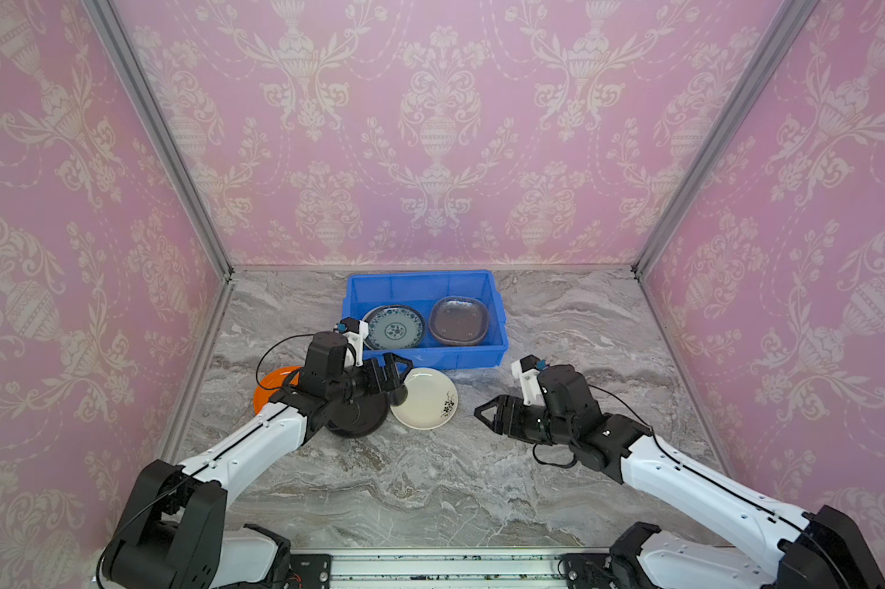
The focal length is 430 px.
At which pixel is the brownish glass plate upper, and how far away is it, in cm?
(458, 319), 110.0 cm
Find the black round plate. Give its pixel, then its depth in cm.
(357, 414), 77.0 cm
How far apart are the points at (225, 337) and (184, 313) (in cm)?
11.2
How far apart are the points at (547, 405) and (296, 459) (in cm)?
52.1
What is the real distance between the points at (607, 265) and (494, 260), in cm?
33.4
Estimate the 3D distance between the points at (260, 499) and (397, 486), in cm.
26.7
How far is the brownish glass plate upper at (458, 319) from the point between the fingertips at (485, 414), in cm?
32.8
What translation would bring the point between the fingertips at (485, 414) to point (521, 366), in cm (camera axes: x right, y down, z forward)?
5.9, -9.6, -3.6
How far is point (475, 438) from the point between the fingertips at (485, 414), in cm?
12.1
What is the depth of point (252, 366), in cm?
103.5
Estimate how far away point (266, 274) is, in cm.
123.2
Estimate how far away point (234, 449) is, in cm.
51.2
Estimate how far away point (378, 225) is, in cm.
116.3
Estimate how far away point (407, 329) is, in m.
1.08
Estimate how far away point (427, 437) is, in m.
0.92
